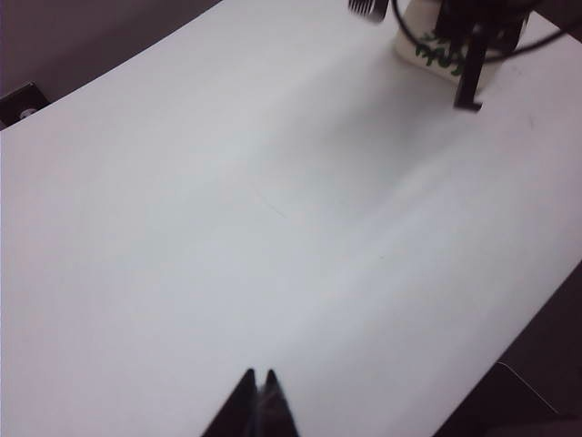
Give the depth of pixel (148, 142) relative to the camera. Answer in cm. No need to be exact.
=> The depth is 39 centimeters.
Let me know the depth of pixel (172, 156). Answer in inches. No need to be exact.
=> 15 inches or so.
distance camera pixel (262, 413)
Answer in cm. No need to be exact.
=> Its depth is about 8 centimeters.
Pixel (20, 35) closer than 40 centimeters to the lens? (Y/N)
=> N
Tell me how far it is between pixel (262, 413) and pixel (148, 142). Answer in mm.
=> Around 353 millimeters, point to point.
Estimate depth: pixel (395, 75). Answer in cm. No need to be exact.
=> I'd estimate 43 centimeters.
